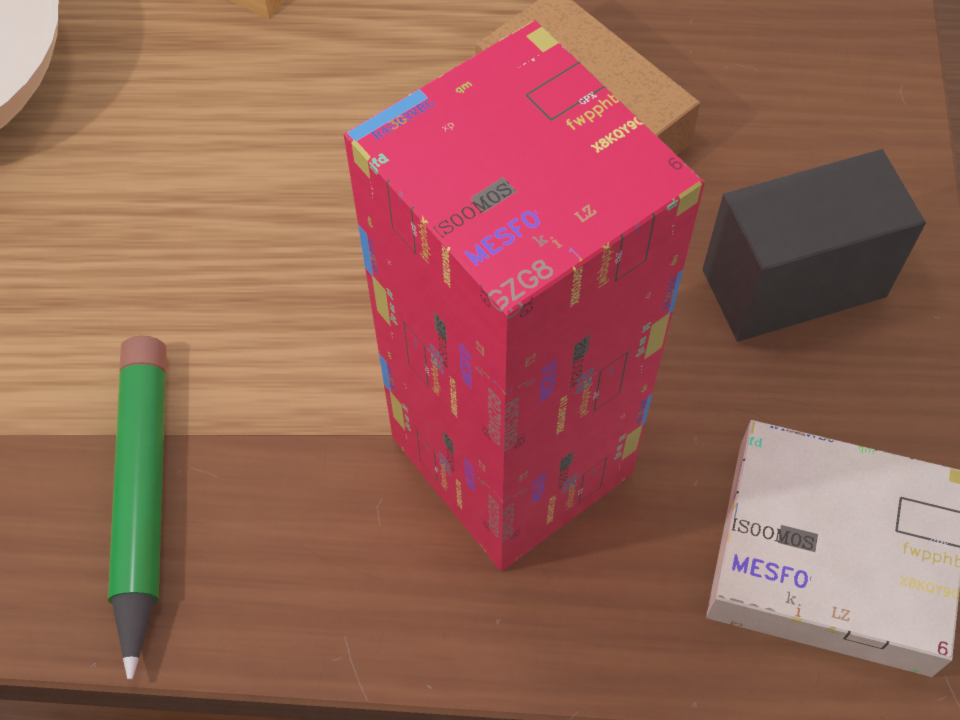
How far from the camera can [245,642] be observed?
485mm

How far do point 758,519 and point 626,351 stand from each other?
0.383 ft

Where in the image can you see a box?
(841, 549)

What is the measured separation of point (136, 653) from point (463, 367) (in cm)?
18.5

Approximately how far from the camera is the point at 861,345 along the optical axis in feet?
1.78

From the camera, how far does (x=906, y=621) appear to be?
18.17 inches

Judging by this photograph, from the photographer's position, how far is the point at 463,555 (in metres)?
0.50

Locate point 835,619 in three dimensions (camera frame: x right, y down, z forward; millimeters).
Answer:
(127, 93, 462)

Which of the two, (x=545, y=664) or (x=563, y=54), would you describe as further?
(x=545, y=664)

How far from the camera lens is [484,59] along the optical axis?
359mm

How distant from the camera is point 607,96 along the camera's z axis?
353mm

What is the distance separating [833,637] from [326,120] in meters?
0.32

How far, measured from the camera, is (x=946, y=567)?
471 millimetres

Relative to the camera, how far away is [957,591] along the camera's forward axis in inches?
18.36

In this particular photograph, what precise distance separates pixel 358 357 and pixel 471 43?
177 millimetres

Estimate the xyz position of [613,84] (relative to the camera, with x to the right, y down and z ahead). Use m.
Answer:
(0.059, -0.122, 0.569)

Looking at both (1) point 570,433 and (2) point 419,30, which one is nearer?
(1) point 570,433

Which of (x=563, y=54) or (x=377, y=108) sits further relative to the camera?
(x=377, y=108)
